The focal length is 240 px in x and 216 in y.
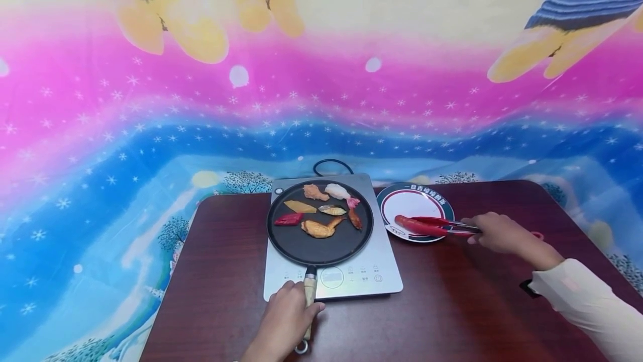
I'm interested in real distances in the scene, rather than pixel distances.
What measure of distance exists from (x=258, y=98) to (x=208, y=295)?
47.8 cm

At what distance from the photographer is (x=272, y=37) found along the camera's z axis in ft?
1.35

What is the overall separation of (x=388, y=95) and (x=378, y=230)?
324 mm

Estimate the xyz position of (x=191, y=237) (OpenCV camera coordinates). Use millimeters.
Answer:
(-327, 162, 610)

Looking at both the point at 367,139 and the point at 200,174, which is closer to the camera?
the point at 367,139

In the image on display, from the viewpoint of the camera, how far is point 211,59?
1.258ft

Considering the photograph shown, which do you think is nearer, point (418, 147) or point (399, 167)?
point (418, 147)

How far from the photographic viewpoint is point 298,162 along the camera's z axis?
63.7cm

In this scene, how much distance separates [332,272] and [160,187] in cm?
44.2

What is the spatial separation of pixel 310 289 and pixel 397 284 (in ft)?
0.57

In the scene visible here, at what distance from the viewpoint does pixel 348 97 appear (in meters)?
0.47

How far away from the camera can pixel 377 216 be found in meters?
0.57

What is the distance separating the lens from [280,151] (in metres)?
0.58

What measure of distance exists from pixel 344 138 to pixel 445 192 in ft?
1.82

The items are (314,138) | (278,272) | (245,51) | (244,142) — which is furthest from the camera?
(314,138)

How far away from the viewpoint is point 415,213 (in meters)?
0.63

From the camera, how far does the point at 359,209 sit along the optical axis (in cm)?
58.3

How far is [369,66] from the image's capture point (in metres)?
0.42

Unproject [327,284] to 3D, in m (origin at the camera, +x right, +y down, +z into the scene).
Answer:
(0.019, 0.231, 0.474)

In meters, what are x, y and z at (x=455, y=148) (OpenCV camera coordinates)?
(0.337, -0.088, 0.576)

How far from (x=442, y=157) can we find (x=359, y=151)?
8.42 inches

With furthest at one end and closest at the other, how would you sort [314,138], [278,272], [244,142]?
[314,138]
[244,142]
[278,272]

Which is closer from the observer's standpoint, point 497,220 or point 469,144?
point 497,220
